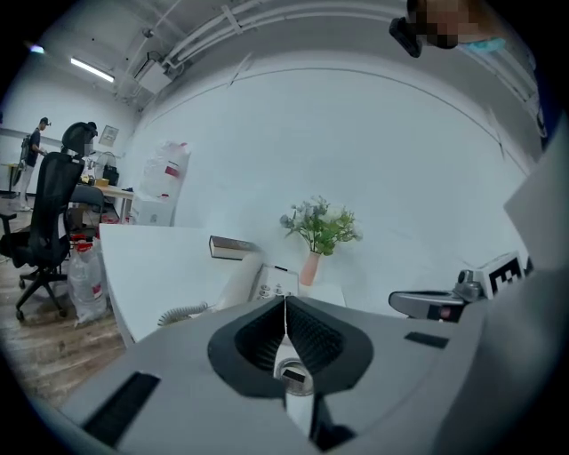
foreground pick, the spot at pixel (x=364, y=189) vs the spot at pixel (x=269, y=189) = spot at pixel (x=364, y=189)
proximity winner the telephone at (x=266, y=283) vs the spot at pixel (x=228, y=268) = telephone at (x=266, y=283)
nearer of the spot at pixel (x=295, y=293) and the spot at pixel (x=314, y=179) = spot at pixel (x=295, y=293)
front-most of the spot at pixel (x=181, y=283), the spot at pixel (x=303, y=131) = spot at pixel (x=181, y=283)
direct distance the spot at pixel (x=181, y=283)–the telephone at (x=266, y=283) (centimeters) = 21.0
